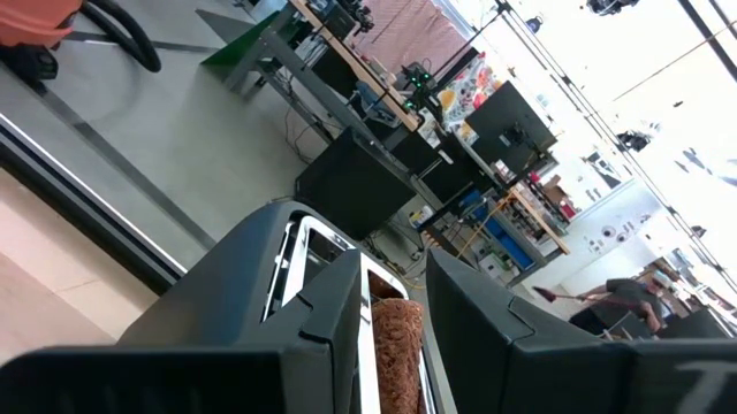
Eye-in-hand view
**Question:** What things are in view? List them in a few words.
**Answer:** toaster, bread, desks, monitor, person, gripper

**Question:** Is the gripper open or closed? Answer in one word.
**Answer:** open

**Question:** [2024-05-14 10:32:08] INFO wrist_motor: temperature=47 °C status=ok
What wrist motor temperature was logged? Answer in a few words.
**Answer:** 47 °C

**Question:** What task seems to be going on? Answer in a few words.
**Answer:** handling bread at a toaster

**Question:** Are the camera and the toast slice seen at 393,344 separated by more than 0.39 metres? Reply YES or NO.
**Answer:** NO

